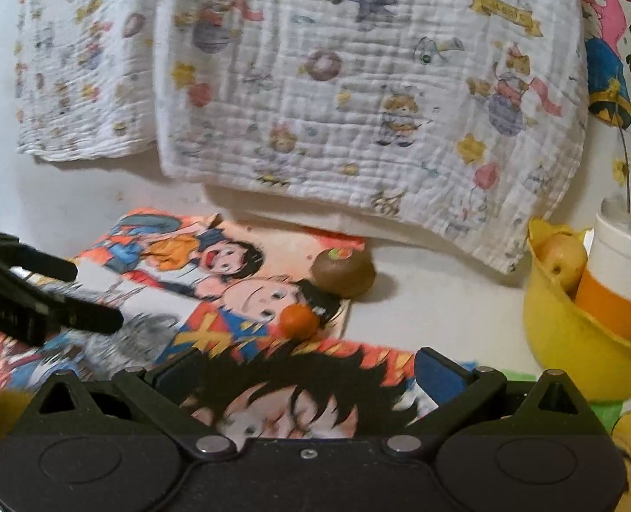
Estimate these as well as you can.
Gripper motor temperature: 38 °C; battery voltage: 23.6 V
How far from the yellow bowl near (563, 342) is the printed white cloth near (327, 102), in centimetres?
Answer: approx. 30.6 cm
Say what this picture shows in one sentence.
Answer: A black robot gripper faces a surface covered in colorful cartoon prints, with a brown kiwi, a small orange fruit and a yellow container on it, and a printed white cloth hanging behind.
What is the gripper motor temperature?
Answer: 38 °C
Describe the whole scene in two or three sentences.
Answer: A black gripper reaches in from the bottom of the view toward a surface with colorful cartoon pictures, where a brown kiwi and a small round orange fruit sit. To the right is a yellow container holding a yellowish fruit and a white and orange item. A white cloth printed with small cartoon animals, stars and balloons hangs in the background.
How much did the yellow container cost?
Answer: I can't tell from the photo.
